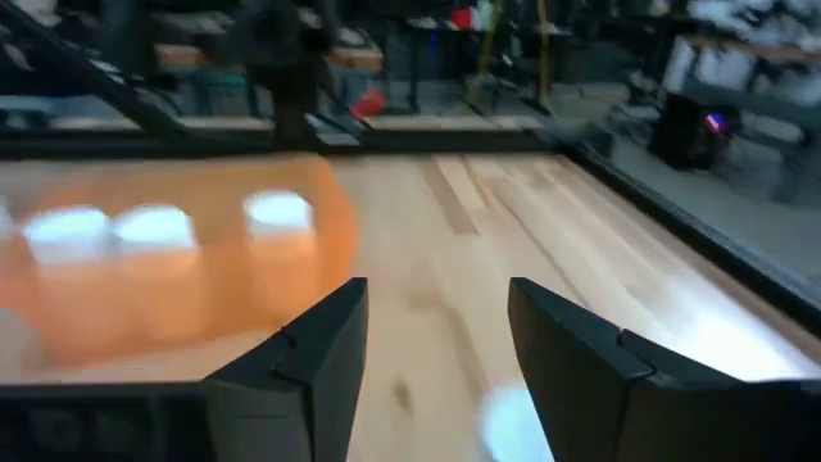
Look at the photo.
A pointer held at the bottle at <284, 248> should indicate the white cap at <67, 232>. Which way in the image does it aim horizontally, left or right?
left

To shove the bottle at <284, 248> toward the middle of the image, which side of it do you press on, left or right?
left

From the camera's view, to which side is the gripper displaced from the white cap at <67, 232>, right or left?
right

